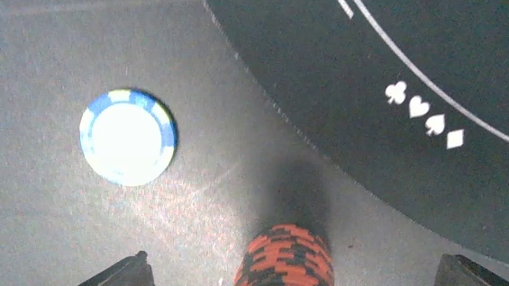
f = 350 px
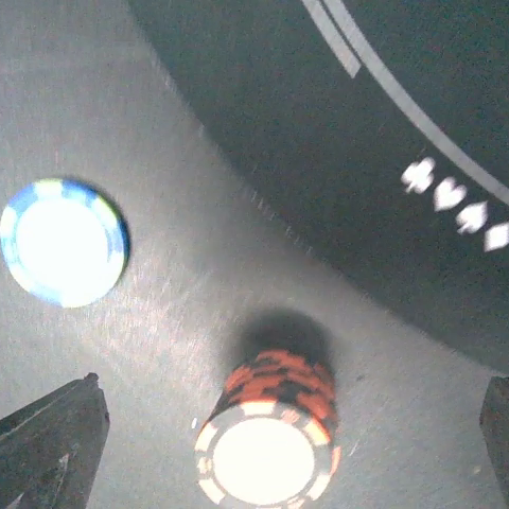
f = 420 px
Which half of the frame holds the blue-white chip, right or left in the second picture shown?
left
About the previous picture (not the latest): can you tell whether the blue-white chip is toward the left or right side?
left
